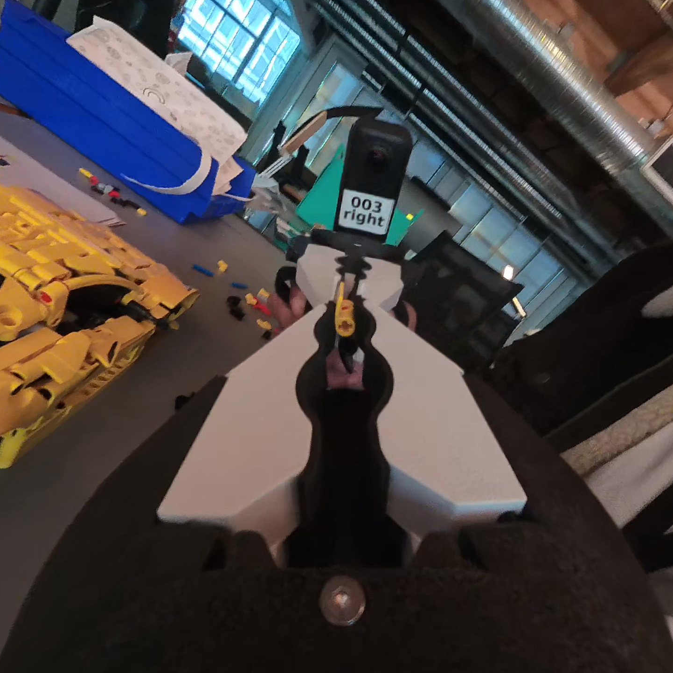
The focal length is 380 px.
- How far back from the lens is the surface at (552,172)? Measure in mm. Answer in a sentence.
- The surface at (552,172) lies at roughly 4763mm from the camera.
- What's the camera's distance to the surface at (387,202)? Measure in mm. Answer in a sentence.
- From where the picture was taken, the surface at (387,202) is about 283mm away.
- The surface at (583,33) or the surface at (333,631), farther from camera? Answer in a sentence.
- Out of the surface at (583,33) and the surface at (333,631), the one further from the camera is the surface at (583,33).
